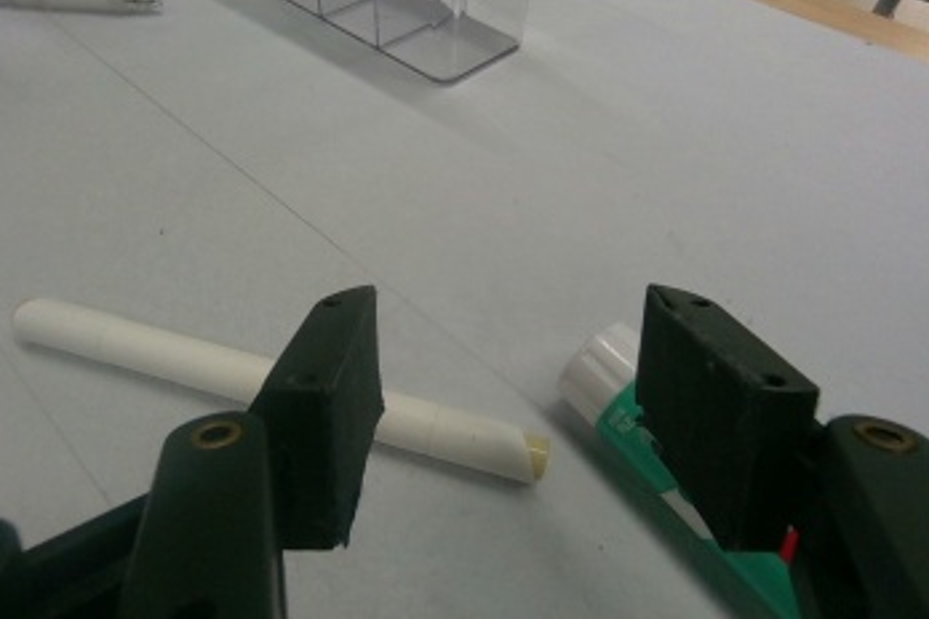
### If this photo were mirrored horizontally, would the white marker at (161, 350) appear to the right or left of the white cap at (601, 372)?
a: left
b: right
b

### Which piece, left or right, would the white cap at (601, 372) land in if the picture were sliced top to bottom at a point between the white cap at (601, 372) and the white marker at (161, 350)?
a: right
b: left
a

